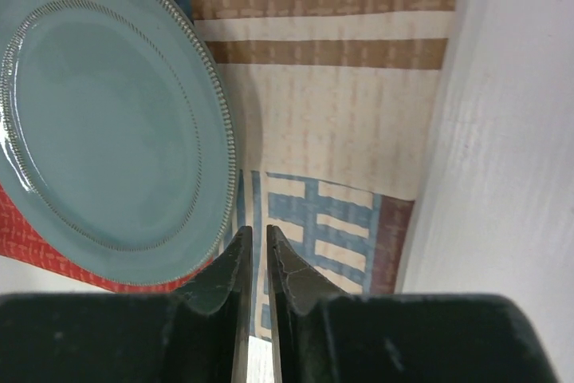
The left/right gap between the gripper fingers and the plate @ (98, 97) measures 105 mm left.
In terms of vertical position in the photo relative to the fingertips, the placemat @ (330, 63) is further up.
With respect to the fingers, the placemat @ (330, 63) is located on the right.
